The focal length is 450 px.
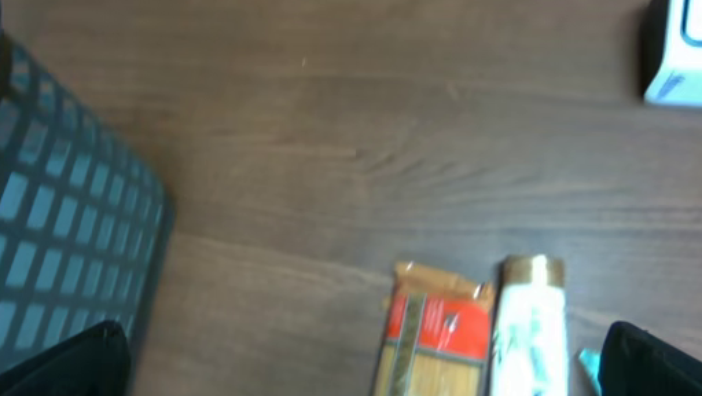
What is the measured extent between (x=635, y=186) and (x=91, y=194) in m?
0.468

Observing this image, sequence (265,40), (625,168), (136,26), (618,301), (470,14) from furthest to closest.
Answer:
(136,26)
(265,40)
(470,14)
(625,168)
(618,301)

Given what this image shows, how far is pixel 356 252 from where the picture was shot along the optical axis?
0.438 m

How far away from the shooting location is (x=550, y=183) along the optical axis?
42.8 cm

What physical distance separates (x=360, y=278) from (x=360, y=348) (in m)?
0.064

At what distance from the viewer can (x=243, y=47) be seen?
539 mm

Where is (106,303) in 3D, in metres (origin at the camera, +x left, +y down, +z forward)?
(0.199, 0.086, 0.365)

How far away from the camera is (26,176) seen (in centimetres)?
27.0

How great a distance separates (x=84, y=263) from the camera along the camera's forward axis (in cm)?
33.1

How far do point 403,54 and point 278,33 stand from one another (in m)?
0.156

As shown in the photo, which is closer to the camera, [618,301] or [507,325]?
[507,325]

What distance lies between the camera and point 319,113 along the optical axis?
493 mm

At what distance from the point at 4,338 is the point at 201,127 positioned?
297 mm

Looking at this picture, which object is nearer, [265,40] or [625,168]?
[625,168]

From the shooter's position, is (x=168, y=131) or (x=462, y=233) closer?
(x=462, y=233)

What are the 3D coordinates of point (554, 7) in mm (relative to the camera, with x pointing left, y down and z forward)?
(-227, -213, 488)

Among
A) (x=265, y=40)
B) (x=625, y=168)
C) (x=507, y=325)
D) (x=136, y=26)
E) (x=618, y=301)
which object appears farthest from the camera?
(x=136, y=26)

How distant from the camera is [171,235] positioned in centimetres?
47.6

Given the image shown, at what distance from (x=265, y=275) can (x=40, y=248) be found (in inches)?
7.93

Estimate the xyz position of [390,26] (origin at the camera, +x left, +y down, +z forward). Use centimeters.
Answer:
(-4.6, -19.9, 51.4)

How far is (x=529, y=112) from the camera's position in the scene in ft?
1.491

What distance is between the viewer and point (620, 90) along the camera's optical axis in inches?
17.58

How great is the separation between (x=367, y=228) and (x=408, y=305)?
0.091m
